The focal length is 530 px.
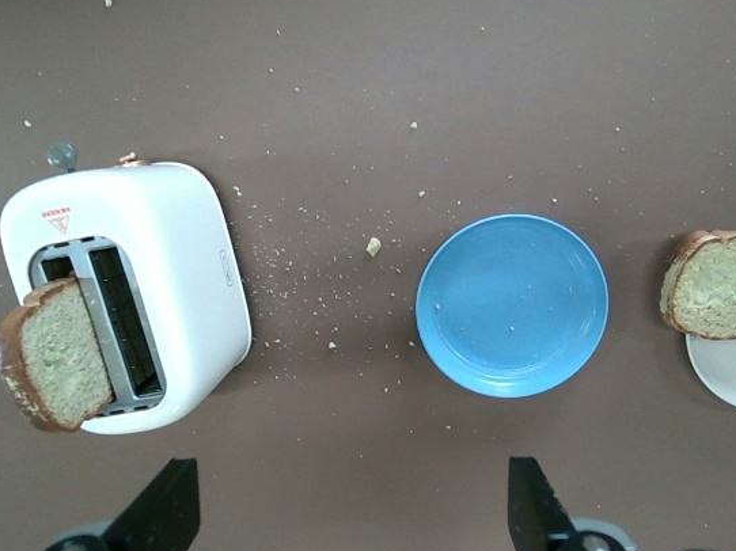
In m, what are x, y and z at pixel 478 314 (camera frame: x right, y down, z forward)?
(0.118, 0.041, 0.558)

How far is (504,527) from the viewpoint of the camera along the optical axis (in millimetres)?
620

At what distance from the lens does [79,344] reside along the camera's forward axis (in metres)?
0.423

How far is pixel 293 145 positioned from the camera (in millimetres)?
543

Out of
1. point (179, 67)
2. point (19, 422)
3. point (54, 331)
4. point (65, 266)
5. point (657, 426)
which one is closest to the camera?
point (54, 331)

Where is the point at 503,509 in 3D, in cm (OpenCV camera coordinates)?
(16.0, 27.7, 61.6)

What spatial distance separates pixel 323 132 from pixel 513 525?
45.9cm

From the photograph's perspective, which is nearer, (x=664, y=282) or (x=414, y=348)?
(x=664, y=282)

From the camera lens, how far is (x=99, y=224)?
0.413 m

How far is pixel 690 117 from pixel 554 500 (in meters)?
0.510

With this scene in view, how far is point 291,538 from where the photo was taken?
0.652 m

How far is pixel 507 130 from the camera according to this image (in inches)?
20.45

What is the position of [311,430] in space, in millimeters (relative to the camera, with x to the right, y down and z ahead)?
(-65, 180, 616)

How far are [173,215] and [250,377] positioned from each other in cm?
23.2

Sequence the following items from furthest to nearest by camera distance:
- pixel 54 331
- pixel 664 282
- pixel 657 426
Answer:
pixel 657 426, pixel 664 282, pixel 54 331

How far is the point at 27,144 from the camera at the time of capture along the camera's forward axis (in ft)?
1.869

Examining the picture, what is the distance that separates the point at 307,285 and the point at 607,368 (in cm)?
34.0

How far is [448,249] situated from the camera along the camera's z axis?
1.747ft

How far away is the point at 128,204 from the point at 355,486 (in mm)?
411

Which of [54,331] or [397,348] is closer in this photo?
[54,331]

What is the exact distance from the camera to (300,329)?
58.8 cm

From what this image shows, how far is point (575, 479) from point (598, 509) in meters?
0.048

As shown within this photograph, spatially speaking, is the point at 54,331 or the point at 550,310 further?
the point at 550,310
